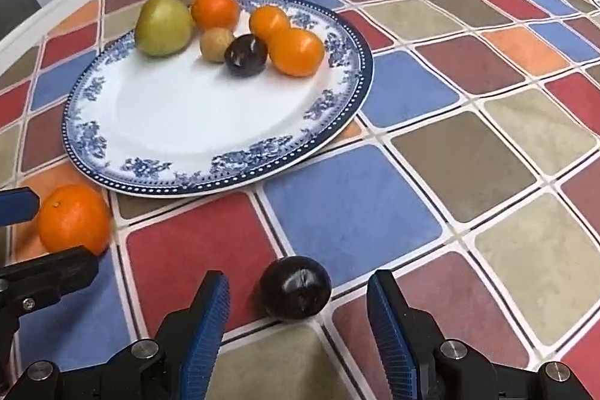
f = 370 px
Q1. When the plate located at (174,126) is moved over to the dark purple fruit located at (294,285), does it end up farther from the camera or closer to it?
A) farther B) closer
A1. B

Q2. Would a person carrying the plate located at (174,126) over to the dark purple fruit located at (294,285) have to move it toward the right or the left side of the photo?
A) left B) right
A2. B

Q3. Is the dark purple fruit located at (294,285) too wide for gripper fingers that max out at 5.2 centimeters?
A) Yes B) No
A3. B

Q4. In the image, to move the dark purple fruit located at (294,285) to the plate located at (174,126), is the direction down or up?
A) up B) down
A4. A

